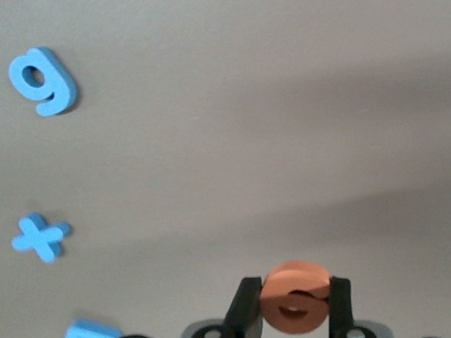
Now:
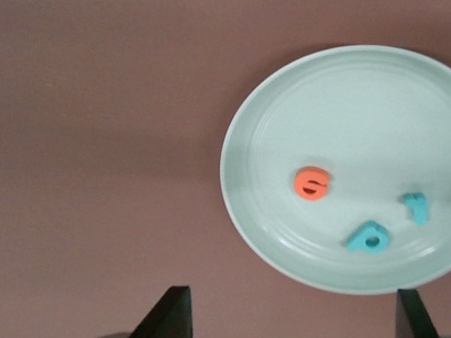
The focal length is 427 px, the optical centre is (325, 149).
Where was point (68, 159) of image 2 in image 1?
[377, 205]
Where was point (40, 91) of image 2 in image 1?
[352, 122]
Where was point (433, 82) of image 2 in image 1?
out of view
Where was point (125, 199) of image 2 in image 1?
[443, 240]
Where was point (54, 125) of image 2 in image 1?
[364, 164]
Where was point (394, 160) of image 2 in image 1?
out of view
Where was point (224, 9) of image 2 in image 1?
out of view
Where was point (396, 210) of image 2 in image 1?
out of view
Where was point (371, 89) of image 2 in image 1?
out of view
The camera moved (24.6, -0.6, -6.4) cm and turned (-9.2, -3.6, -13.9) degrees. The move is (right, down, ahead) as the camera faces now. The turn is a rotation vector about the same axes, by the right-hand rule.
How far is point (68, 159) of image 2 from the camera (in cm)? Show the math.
In image 1: (377, 205)
Lens distortion: small
Without the rotation = (377, 205) rotated by (9.2, 3.6, 13.9) degrees = (397, 151)
Shift in x = 397 - 68 = 329 px
Pixels from centre = 397 - 325 = 72 px
Depth = (focal length * move right - pixels from centre * move ahead) / shift = (427 * 24.6 - 72 * (-6.4)) / 329 = (10504.2 - (-460.8)) / 329 = 10965 / 329 = 33.3 cm
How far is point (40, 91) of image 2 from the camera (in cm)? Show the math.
In image 1: (352, 122)
Lens distortion: small
Without the rotation = (352, 122) rotated by (9.2, 3.6, 13.9) degrees = (394, 63)
Shift in x = 394 - 40 = 354 px
Pixels from centre = 394 - 325 = 69 px
Depth = (focal length * move right - pixels from centre * move ahead) / shift = (427 * 24.6 - 69 * (-6.4)) / 354 = (10504.2 - (-441.6)) / 354 = 10945.8 / 354 = 30.9 cm
